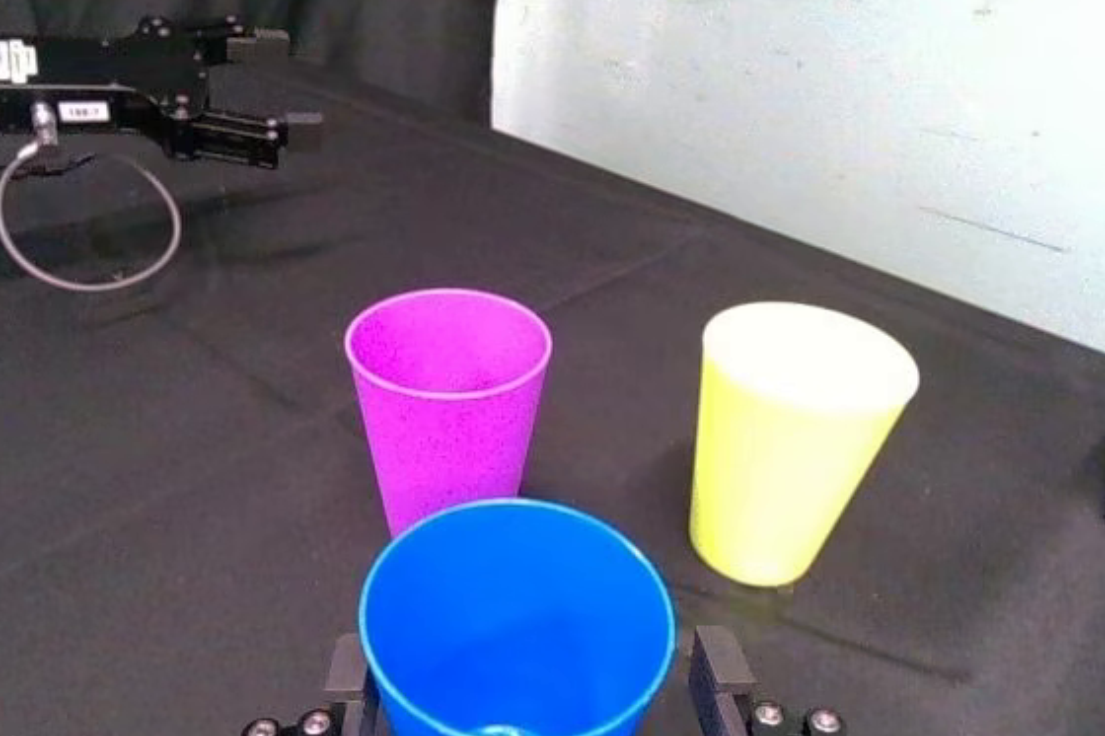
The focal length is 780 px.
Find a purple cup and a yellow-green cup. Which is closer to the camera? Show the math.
Purple cup: pixel (448, 364), depth ≈ 27.5 cm
Yellow-green cup: pixel (760, 508), depth ≈ 24.5 cm
Comparison: 24.5 < 27.5
Closer: yellow-green cup
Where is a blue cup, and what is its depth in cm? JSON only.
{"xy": [519, 626], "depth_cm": 19.8}
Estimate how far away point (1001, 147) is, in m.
0.622
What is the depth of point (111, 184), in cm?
54.4
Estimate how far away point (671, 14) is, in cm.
79.8
